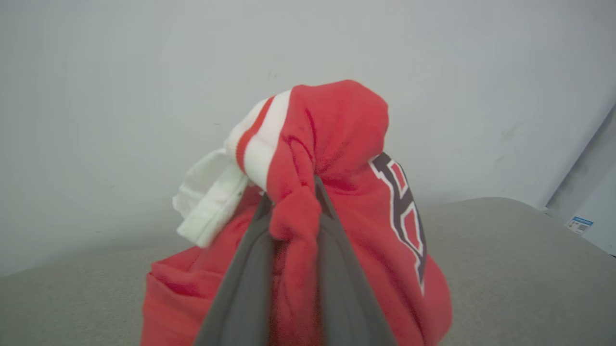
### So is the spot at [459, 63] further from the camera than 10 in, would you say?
Yes

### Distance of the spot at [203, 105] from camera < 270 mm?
No

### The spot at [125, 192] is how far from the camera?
~47.4 cm

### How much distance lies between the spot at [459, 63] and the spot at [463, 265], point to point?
~41.1 cm

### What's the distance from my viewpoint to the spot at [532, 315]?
~31.3 cm

